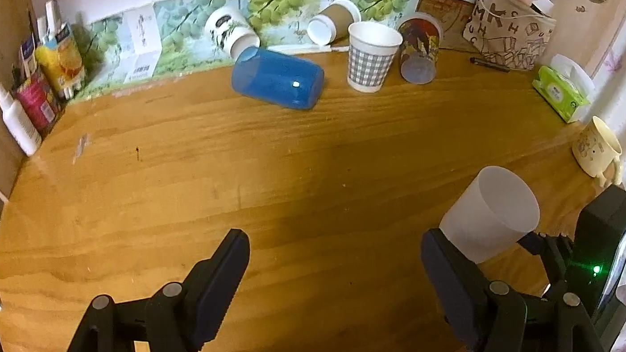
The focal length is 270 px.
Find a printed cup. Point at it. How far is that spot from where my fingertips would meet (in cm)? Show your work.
Where the fingertips would meet: pixel (331, 232), depth: about 13.1 cm
Printed cup: pixel (375, 43), depth: about 30.4 cm
Forward = object depth - fingertip depth = 30.4 - 13.1 = 17.3 cm
Right of the fingertips: about 5.1 cm
Down from the fingertips: about -17.6 cm
Total distance = sqrt(forward^2 + right^2 + down^2) = sqrt(17.3^2 + 5.1^2 + (-17.6)^2) = 25.2 cm
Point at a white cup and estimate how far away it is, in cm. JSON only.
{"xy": [488, 218], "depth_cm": 17.1}
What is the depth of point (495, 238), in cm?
17.5
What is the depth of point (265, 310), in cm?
19.0
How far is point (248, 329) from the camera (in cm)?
17.8
